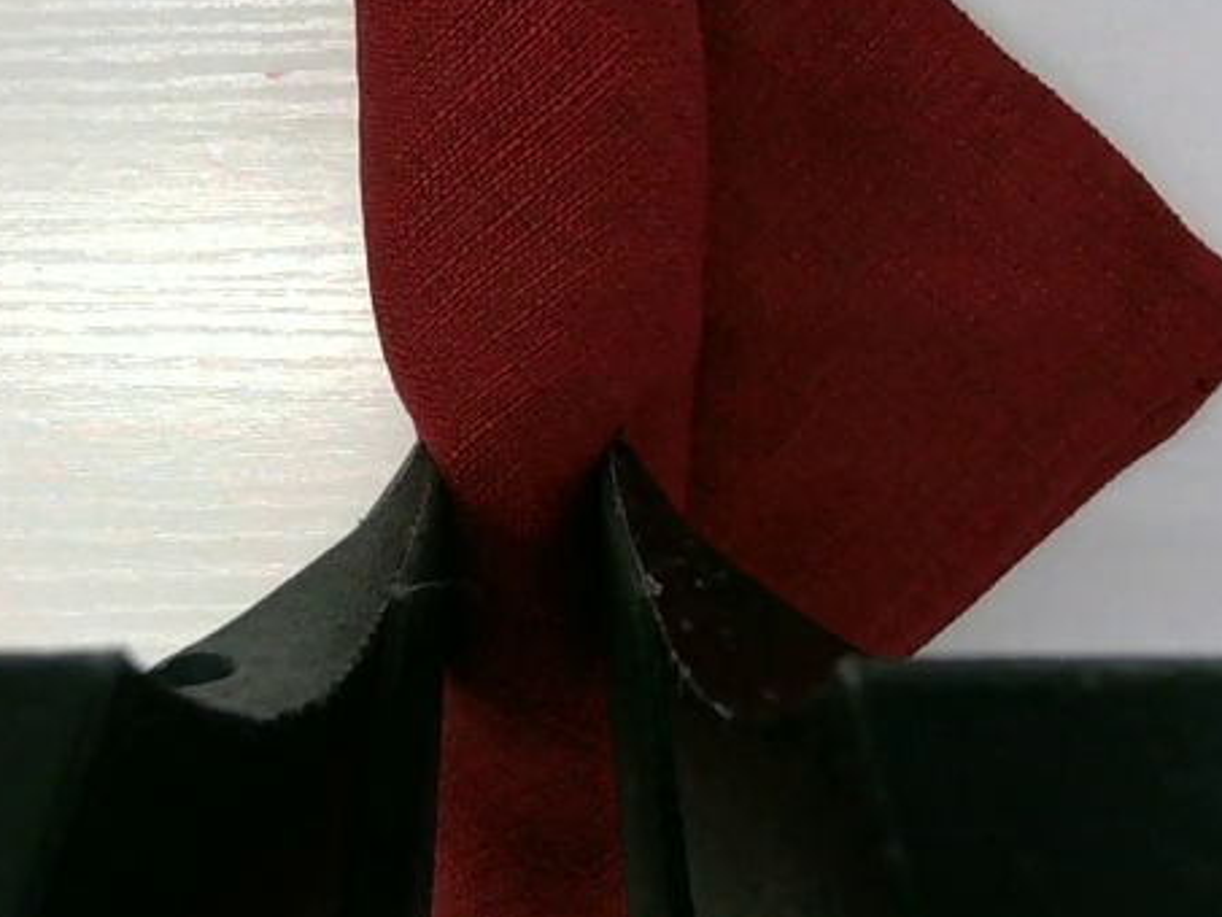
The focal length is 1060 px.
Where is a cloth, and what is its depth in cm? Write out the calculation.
Position in the image: (807, 130)
Endpoints: (384, 339), (1219, 263)
Apparent span = sqrt((1219 - 384)**2 + (339 - 263)**2) = 838 px
Actual span ~ 12.2 cm
Depth = focal length * actual span / apparent span = 1060 * 12.2 / 838 = 15.4 cm
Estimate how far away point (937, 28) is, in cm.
14.8
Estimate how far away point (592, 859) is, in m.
0.150
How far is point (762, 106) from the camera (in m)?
0.152
